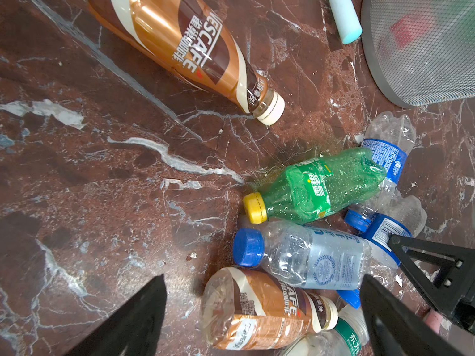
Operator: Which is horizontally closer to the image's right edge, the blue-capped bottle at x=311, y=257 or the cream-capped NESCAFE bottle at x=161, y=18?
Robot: the blue-capped bottle
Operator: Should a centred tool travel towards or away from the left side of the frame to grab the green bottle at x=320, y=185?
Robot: away from
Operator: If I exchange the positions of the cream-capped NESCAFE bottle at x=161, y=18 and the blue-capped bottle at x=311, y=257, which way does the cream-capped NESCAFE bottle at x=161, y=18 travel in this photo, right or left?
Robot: right
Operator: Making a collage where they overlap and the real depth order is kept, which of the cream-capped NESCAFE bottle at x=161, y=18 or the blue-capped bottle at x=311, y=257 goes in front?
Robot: the cream-capped NESCAFE bottle
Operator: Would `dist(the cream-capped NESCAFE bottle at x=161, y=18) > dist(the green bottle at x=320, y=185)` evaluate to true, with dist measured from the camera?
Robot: no
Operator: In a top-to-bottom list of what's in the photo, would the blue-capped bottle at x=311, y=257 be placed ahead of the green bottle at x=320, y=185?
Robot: no
